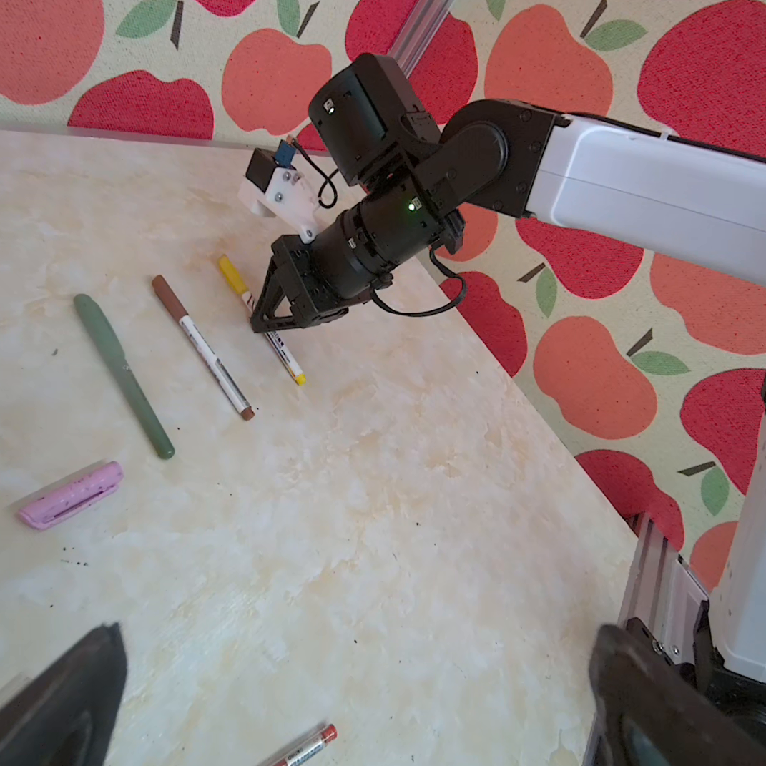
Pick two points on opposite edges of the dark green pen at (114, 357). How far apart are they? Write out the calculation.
Actual span ≈ 13.8 cm
Edges: (79, 294), (170, 457)
Apparent span = sqrt((170 - 79)^2 + (457 - 294)^2) = 187 px
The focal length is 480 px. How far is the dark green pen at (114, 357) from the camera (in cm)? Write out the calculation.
Depth = focal length * actual span / apparent span = 480 * 13.8 / 187 = 35.4 cm
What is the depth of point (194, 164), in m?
0.561
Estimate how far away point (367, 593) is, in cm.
37.8
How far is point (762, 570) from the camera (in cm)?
33.9
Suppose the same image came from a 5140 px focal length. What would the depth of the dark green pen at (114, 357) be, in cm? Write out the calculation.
Depth = focal length * actual span / apparent span = 5140 * 13.8 / 187 = 379.3 cm
